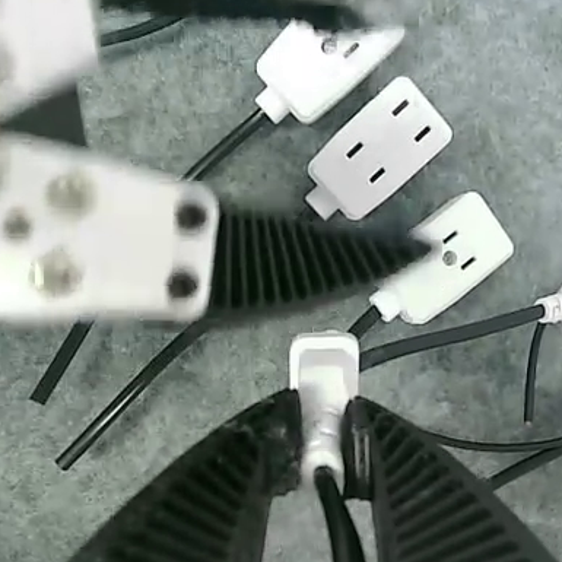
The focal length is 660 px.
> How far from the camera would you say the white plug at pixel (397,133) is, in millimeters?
234 millimeters.
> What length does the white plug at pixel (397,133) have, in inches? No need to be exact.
2 inches.
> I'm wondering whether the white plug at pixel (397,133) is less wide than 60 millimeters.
Yes.
